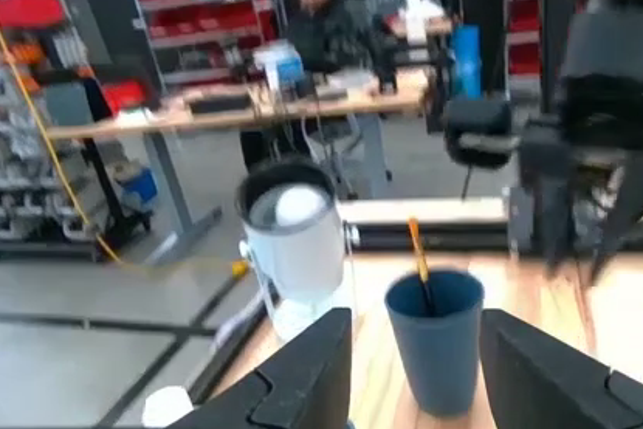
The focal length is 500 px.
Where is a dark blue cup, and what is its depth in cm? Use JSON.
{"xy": [436, 338], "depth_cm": 40.8}
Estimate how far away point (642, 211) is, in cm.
27.4
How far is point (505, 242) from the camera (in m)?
0.70
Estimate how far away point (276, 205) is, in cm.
53.4
